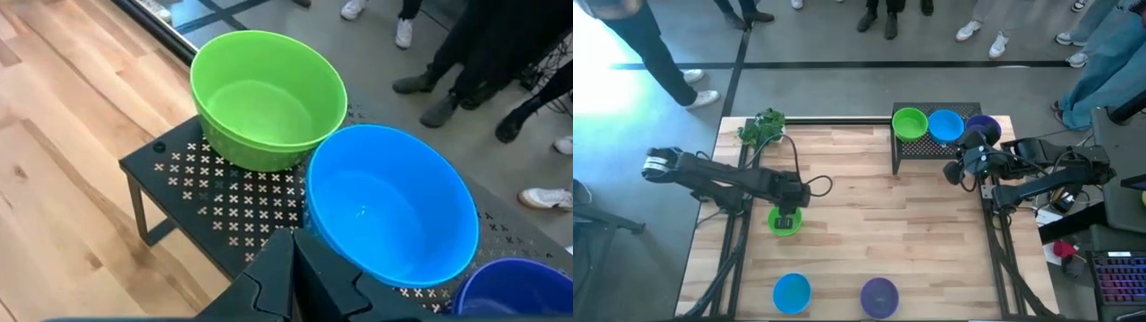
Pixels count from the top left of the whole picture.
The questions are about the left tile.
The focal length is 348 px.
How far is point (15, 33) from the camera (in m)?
0.51
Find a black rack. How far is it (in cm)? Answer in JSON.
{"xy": [237, 200], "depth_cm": 26.0}
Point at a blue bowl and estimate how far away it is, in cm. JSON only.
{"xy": [391, 206], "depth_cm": 27.4}
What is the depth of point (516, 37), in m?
1.55
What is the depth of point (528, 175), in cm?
185.2
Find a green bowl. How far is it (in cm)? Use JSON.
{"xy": [268, 99], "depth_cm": 30.9}
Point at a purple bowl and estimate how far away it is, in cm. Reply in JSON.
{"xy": [525, 291], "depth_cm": 25.3}
